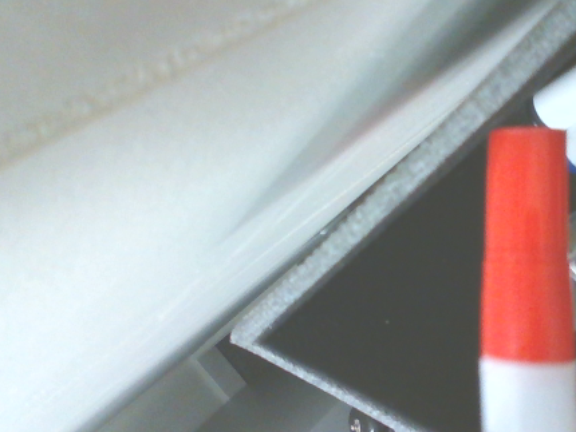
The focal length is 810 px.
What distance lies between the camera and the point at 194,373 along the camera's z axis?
2.103m

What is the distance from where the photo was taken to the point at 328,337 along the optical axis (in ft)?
0.757

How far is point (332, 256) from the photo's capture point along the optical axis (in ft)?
0.577

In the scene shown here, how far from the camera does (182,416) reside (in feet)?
6.706

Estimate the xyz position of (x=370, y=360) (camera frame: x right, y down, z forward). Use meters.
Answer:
(0.024, 0.042, 0.233)

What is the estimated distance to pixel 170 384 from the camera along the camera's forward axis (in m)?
2.073

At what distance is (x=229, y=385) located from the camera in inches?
83.13

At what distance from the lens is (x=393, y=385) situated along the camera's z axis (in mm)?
232

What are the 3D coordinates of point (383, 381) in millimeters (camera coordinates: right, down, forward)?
(27, 47, 231)

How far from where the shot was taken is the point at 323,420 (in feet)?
2.984

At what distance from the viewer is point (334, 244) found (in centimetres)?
17.3
